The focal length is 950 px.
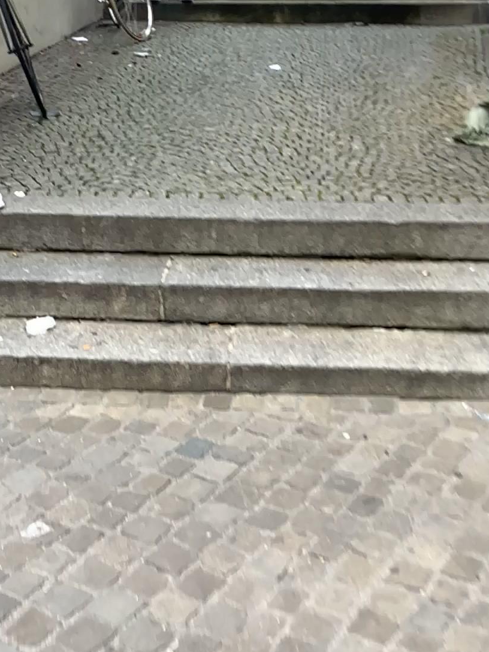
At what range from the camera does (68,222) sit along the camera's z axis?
3369 millimetres

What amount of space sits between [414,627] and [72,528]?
82 cm

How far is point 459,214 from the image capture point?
3442mm

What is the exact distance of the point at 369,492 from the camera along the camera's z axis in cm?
246

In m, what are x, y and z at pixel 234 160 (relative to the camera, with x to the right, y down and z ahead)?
(-0.04, -0.73, 4.19)

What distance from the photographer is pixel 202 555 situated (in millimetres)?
2170

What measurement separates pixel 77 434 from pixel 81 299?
633mm

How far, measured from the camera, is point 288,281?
3.17m

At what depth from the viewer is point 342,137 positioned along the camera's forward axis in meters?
4.56

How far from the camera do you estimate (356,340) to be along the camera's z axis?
120 inches

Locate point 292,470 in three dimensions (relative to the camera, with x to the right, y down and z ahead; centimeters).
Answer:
(13, 39, 255)

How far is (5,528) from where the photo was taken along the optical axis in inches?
88.5

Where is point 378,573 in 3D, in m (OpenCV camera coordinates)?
(0.30, 0.55, 2.13)

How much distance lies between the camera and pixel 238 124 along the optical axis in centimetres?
470
